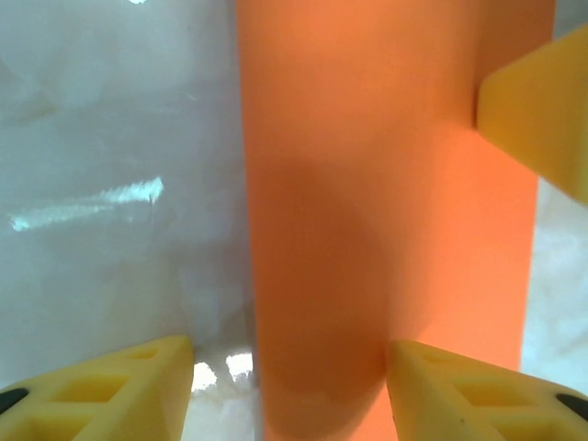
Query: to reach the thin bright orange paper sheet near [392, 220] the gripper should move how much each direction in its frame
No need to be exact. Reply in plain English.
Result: It needs 3cm right, 3cm up and 2cm forward.
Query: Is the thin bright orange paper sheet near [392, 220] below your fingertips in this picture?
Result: No.
